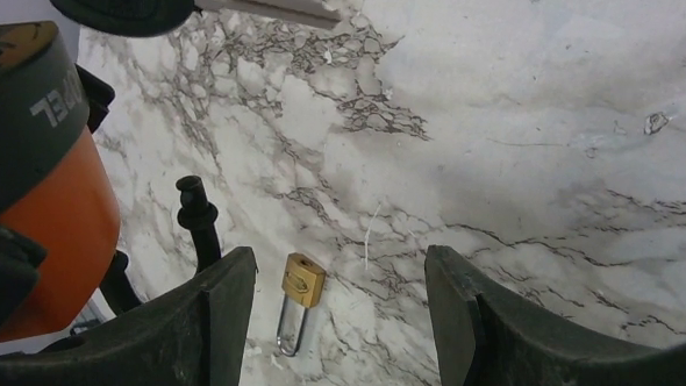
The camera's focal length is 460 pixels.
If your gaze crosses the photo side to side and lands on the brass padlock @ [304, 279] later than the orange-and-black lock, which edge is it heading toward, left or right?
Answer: right
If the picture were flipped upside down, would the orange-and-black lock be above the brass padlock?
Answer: no
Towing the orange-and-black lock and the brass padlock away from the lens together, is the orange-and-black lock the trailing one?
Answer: yes
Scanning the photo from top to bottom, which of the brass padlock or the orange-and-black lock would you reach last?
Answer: the brass padlock
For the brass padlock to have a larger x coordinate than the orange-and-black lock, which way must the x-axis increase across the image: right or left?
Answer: right
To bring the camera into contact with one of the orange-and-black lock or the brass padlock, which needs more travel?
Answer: the brass padlock
